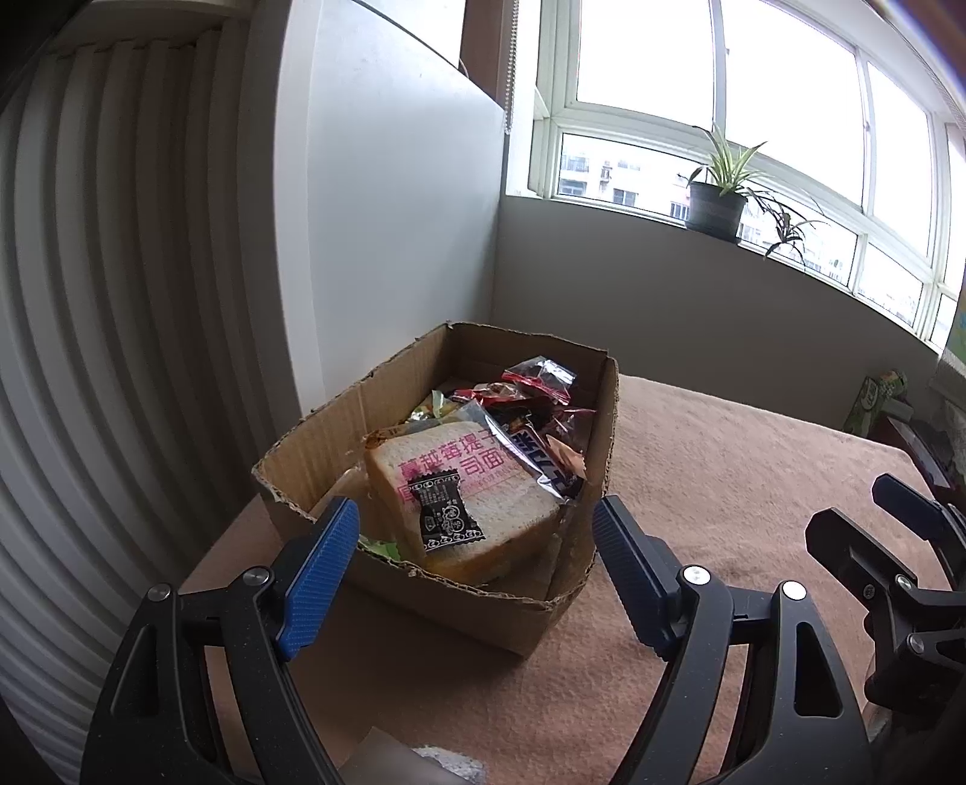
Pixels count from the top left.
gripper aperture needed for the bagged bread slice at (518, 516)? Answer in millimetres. 75 mm wide.
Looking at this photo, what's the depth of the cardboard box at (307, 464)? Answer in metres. I'd estimate 0.197 m.
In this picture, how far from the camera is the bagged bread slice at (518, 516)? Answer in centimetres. I'd say 17.5 cm.
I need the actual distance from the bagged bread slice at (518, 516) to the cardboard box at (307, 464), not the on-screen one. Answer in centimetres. roughly 12.2 cm
